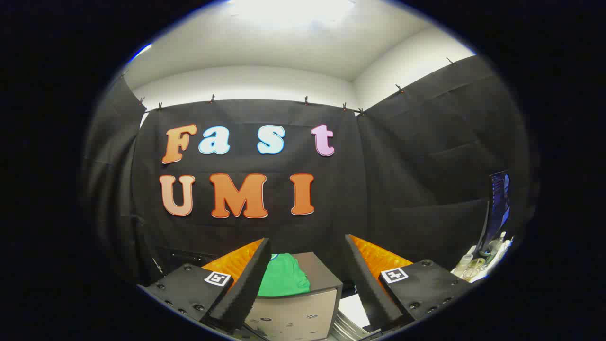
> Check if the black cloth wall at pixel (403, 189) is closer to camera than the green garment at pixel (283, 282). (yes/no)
No.
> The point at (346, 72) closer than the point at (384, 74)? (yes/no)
No.
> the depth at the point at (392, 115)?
Depth: 107.3cm.
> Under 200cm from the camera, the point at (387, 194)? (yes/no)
Yes.
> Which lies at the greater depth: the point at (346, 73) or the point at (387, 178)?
Farther: the point at (346, 73)
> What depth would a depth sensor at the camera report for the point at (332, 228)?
About 112.0cm from the camera.
